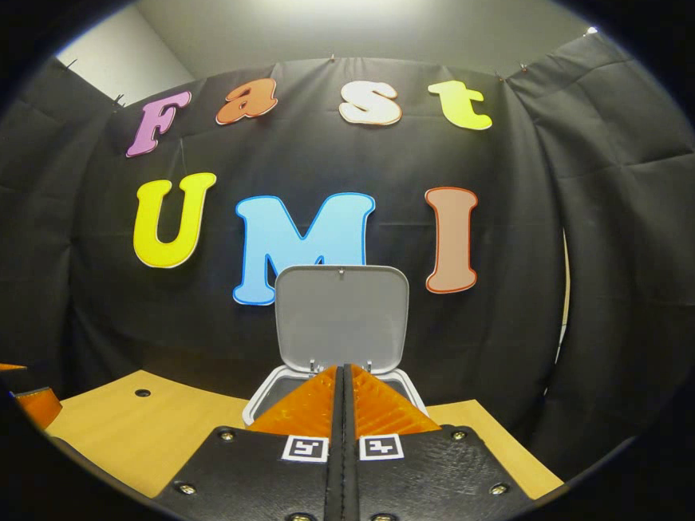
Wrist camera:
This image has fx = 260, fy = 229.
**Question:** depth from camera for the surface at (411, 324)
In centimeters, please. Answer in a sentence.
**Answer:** From the viewpoint of this photo, the surface at (411, 324) is 61.6 cm away.

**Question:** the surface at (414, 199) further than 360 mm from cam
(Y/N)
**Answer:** Y

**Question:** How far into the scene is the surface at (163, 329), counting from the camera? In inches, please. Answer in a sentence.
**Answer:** From the viewpoint of this photo, the surface at (163, 329) is 23.0 in away.

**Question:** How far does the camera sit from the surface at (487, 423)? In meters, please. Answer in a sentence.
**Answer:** From where the picture was taken, the surface at (487, 423) is about 0.484 m away.

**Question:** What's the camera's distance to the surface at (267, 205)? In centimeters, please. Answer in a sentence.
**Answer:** The range from the camera to the surface at (267, 205) is 58.3 cm.

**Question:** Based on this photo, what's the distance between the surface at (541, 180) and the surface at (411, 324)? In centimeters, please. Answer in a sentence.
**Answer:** Between the surface at (541, 180) and the surface at (411, 324), the distance is 62.3 cm.

